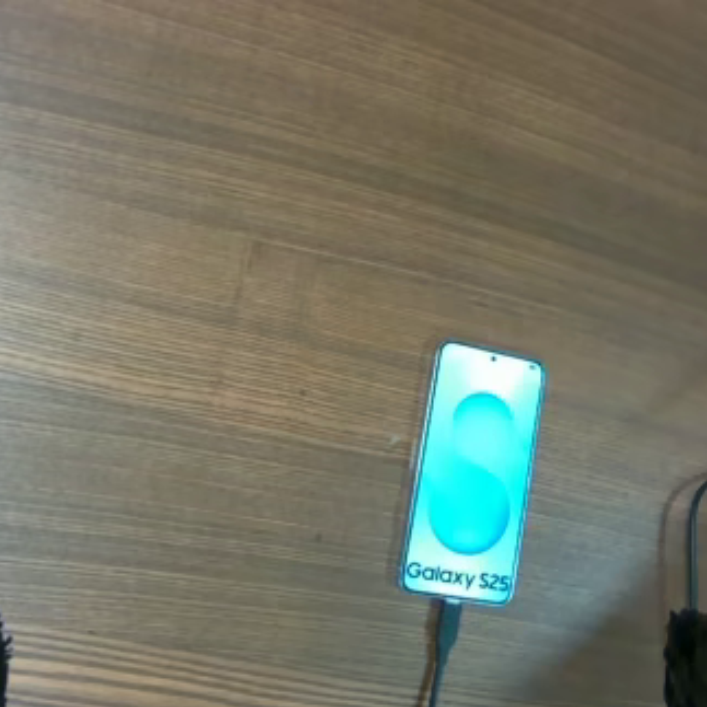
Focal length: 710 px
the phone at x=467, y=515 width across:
6.9 cm
